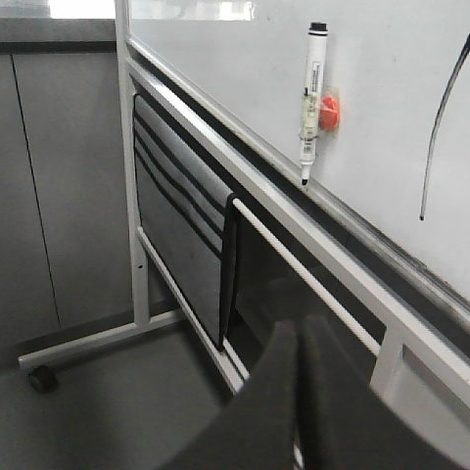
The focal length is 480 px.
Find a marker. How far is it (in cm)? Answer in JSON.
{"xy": [317, 31], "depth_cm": 37.8}
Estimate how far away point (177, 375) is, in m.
1.35
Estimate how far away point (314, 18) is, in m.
0.42
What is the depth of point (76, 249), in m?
1.15
